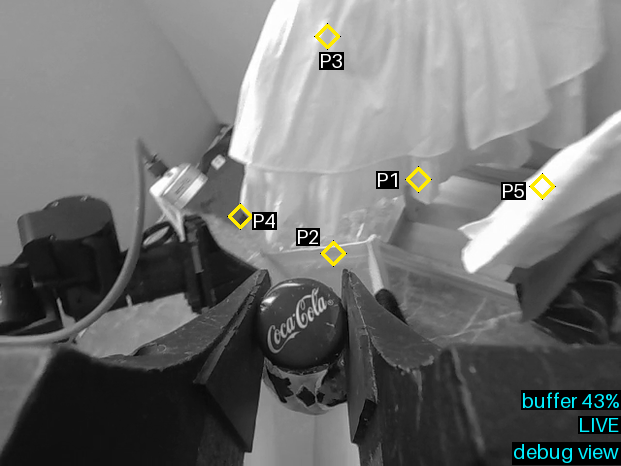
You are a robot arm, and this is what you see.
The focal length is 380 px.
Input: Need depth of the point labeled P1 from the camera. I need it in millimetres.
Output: ~517 mm.
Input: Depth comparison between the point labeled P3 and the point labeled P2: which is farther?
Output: The point labeled P2.
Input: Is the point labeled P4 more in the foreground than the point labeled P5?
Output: Nope.
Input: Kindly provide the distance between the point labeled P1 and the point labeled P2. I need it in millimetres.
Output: ~166 mm.
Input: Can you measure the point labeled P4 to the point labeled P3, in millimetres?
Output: ~542 mm.
